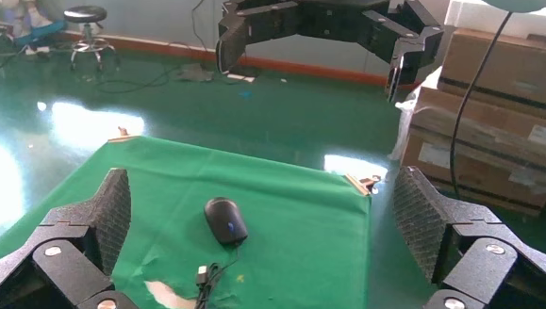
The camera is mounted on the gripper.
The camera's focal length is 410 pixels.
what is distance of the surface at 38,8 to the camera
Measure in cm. Roughly 384.1 cm
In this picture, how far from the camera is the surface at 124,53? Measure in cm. Roughly 384.1 cm
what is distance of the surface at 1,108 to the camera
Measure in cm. Roughly 281.4 cm
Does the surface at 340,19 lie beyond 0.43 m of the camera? No
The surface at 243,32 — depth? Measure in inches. Roughly 12.0 in
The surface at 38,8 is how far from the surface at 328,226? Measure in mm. Roughly 4220 mm
